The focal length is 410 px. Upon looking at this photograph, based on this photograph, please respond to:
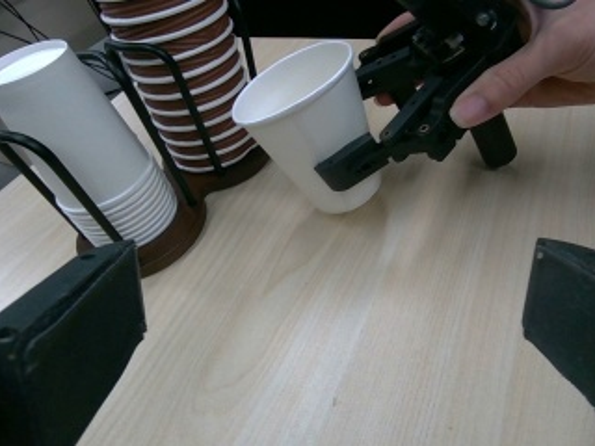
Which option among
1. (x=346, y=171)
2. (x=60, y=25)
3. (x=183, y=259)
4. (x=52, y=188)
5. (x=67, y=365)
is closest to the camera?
(x=67, y=365)

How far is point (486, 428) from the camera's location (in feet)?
0.632

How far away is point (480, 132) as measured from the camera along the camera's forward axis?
277 mm

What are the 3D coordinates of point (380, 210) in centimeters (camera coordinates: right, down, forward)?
(6.2, -0.9, 30.1)

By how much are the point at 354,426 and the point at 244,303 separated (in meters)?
0.103

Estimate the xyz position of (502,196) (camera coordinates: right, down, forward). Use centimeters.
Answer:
(14.7, -1.9, 28.7)

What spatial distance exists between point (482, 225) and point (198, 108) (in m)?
0.222

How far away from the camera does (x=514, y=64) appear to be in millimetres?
197

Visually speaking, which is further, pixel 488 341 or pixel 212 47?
pixel 212 47

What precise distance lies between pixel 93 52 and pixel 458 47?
22.1 cm

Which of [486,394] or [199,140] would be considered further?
[199,140]

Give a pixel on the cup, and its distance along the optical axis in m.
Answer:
[307, 112], 0.227 m

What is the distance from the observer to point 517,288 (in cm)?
23.7

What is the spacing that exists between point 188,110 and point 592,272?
0.909 ft

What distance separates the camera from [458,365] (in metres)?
0.215

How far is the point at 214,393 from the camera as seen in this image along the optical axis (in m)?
0.230

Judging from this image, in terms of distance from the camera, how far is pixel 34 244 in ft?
1.154

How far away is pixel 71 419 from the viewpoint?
0.216 feet
